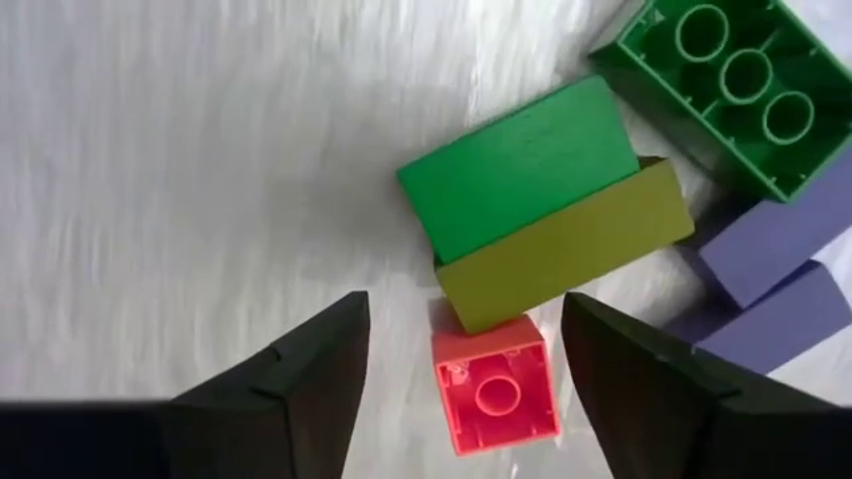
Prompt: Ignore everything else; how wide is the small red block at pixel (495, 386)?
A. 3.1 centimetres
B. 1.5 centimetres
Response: A

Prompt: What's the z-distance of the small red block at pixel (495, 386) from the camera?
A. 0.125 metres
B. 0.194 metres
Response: A

